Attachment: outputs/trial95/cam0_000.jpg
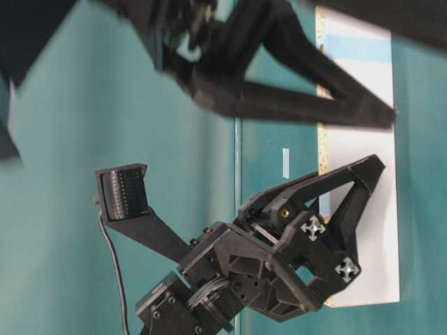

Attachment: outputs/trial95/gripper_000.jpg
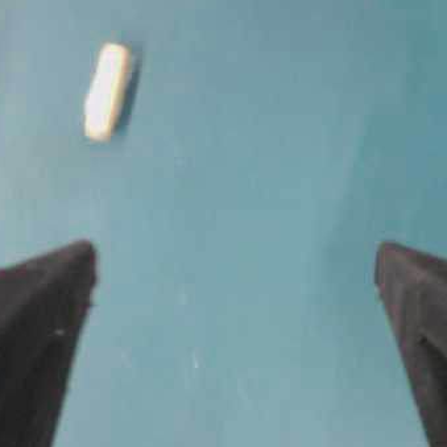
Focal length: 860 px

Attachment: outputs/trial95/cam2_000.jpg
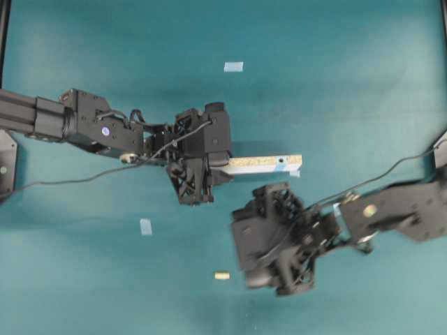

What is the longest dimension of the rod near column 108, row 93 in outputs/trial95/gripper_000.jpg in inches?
Around 1.2 in.
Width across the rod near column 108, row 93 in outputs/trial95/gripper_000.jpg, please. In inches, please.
Around 0.4 in.
